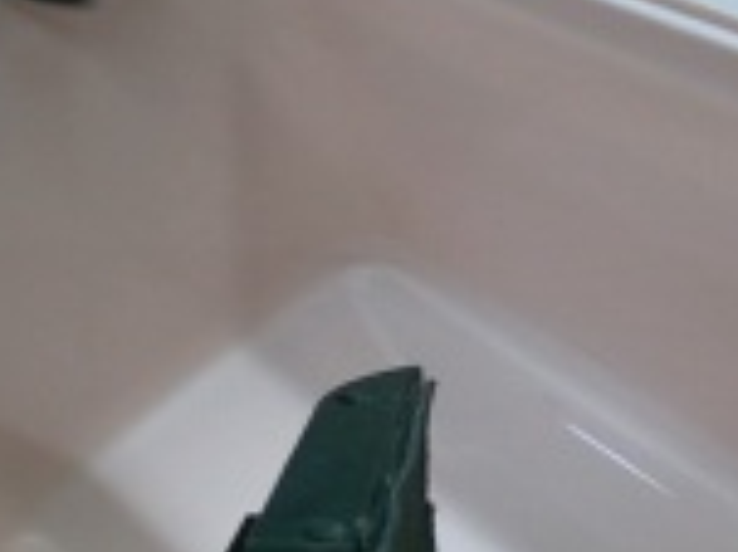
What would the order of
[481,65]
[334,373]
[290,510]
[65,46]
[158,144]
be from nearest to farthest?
[290,510] < [481,65] < [65,46] < [158,144] < [334,373]

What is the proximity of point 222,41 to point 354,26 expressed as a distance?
0.038 meters

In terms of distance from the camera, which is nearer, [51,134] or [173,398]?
[51,134]

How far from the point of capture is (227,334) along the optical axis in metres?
0.328

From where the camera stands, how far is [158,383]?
0.318m

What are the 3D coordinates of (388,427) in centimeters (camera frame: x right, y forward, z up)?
(0.2, 8.7, -1.2)

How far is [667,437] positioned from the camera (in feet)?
0.867

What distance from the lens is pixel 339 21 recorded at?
270 millimetres

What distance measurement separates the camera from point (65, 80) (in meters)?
0.267

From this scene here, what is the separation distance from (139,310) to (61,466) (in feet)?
0.161

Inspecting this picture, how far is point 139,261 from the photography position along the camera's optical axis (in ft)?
0.979

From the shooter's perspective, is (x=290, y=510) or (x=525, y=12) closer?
(x=290, y=510)

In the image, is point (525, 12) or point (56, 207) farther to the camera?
point (56, 207)

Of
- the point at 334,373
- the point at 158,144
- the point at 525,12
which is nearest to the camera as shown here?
the point at 525,12

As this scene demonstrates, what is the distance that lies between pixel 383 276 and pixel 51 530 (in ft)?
0.390

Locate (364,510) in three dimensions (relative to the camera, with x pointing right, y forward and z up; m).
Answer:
(0.000, 0.075, -0.017)

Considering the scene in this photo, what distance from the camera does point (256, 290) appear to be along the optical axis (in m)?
0.327

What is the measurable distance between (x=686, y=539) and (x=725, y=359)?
0.156 ft

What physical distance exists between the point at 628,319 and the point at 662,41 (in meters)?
0.085

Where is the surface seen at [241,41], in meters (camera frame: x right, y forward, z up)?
(-0.031, 0.285, 0.059)

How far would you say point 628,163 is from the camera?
0.214 metres

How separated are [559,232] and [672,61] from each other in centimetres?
7.2

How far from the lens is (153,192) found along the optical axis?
0.293 metres
